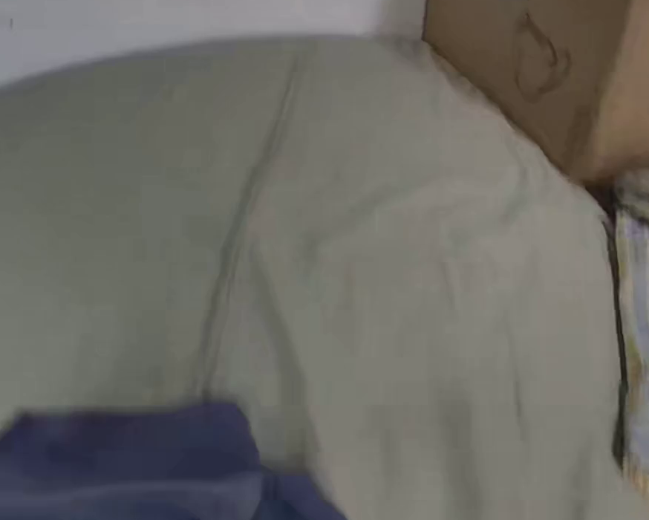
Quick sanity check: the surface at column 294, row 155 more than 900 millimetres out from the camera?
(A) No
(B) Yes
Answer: A
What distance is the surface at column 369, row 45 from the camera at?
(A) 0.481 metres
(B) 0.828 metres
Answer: B
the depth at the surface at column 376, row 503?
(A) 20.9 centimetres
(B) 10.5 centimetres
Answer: A
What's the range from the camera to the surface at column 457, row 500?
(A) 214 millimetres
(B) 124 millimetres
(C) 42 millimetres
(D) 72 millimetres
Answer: A
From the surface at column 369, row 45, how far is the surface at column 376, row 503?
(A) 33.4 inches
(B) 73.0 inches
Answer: A
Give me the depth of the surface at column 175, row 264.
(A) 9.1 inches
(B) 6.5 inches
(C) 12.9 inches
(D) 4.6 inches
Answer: C
